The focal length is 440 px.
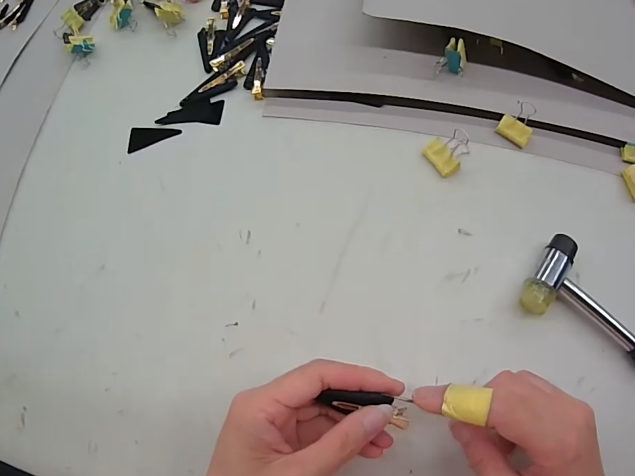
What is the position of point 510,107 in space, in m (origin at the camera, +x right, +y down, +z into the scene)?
(0.154, -0.109, 0.317)

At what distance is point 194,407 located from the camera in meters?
0.269

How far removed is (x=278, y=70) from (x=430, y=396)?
27.2 cm

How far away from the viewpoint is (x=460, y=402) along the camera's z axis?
0.197 meters

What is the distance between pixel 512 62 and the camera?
1.046ft

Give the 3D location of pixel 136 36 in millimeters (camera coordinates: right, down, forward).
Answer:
(-186, -211, 384)

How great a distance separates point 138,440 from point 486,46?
1.360ft

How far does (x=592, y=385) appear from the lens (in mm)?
257

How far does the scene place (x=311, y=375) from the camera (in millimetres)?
216

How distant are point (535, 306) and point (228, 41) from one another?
0.336m

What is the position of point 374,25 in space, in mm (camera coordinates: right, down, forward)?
(47, -186, 343)

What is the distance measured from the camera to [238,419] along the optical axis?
0.206 m

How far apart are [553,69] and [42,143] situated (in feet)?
1.537

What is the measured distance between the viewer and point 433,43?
0.338 m

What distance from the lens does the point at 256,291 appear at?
0.964 ft

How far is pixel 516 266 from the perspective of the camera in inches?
11.29
